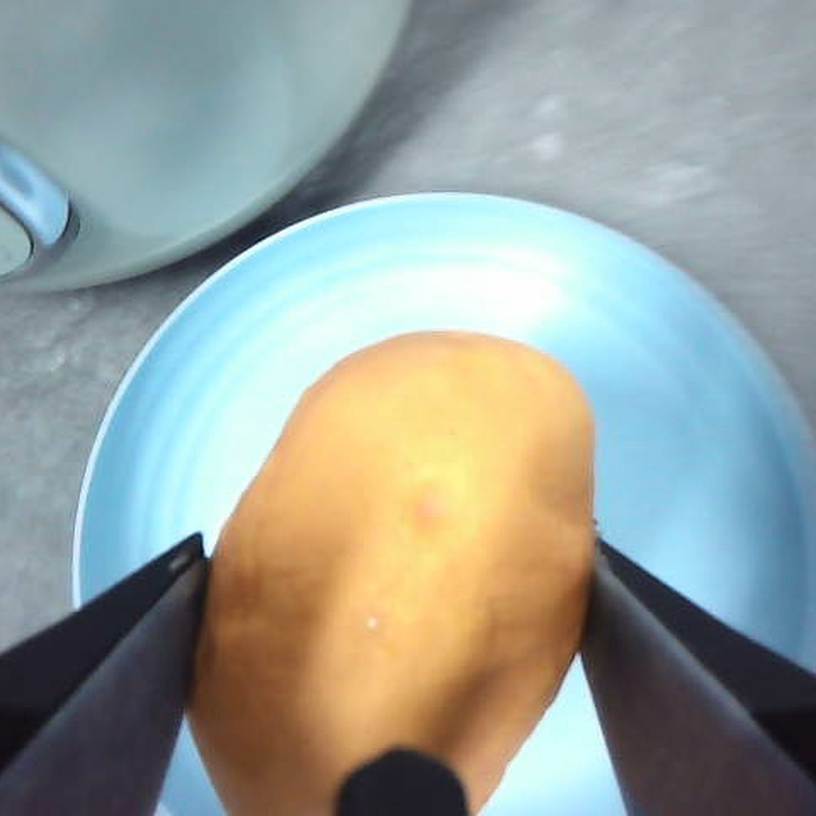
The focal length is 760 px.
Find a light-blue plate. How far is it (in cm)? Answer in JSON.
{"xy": [711, 480], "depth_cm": 22.1}
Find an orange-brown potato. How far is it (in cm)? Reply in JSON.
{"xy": [398, 594], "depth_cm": 9.4}
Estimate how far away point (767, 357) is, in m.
0.23
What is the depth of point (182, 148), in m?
0.19
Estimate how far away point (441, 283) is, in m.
0.24
